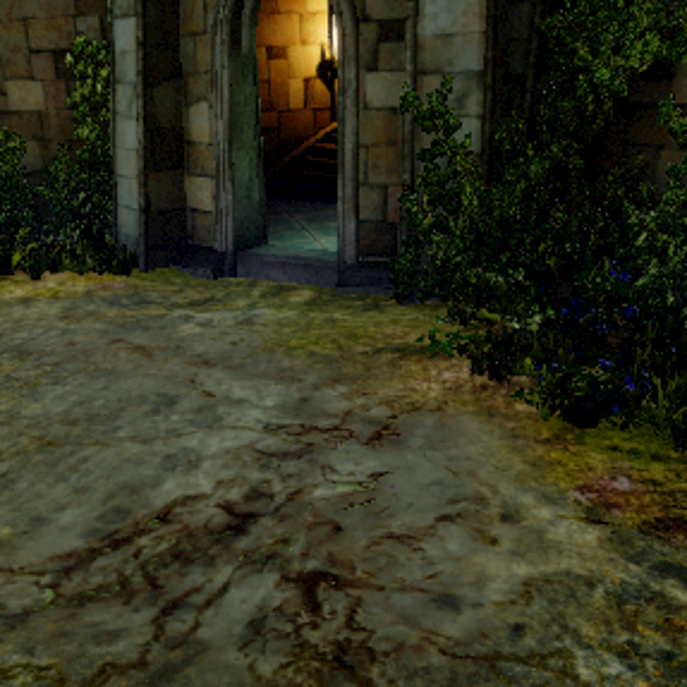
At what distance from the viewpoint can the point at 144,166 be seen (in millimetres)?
10386

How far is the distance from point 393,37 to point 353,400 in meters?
4.89

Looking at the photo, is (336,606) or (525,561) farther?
(525,561)

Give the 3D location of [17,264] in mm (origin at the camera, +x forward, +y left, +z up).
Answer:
(10787, 4645, 1070)

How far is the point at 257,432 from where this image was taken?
18.8 ft

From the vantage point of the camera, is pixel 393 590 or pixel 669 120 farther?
pixel 669 120

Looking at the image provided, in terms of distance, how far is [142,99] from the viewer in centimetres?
1017

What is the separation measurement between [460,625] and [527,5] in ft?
23.9

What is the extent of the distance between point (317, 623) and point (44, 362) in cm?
467

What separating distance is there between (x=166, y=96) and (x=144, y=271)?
2336 millimetres

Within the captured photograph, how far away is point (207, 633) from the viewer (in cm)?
358

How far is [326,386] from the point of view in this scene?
6.55 m

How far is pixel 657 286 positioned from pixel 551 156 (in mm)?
1782

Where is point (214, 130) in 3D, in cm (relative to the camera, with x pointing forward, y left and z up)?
(1020, 172, 272)

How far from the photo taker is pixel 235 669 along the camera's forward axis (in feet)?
10.9

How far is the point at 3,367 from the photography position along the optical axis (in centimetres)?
715

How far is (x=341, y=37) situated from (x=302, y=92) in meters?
8.64

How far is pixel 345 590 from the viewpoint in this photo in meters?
3.94

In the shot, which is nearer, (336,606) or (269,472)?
(336,606)

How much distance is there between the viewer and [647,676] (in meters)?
3.35

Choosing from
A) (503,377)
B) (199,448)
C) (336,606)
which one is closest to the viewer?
(336,606)

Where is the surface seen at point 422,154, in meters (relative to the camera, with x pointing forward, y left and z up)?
(8.71, -0.84, 2.03)

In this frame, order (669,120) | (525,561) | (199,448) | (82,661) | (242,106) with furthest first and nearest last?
1. (242,106)
2. (669,120)
3. (199,448)
4. (525,561)
5. (82,661)
